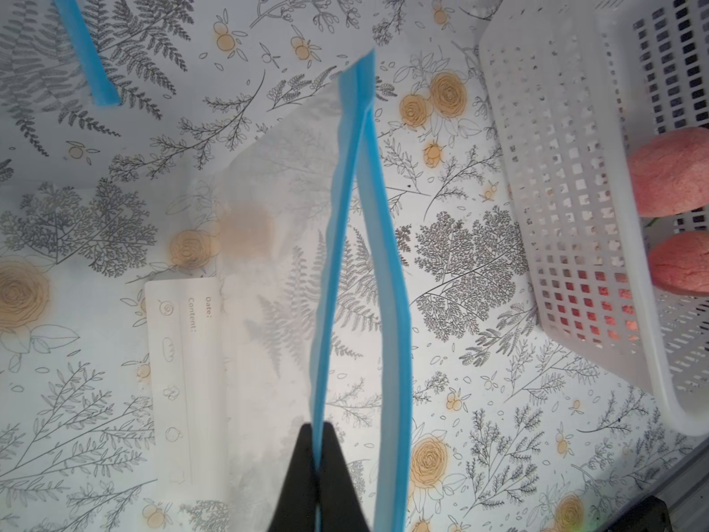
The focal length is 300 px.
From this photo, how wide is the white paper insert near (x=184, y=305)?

roughly 47 millimetres

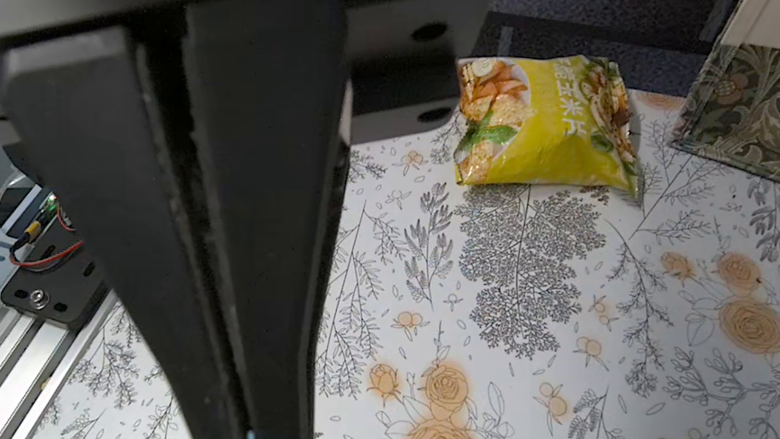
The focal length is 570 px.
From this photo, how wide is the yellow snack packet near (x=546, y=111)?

roughly 126 millimetres

